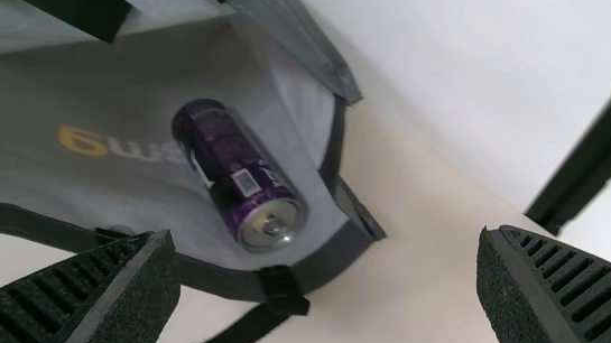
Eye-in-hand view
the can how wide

2.0 in

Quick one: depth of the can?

12.4 in

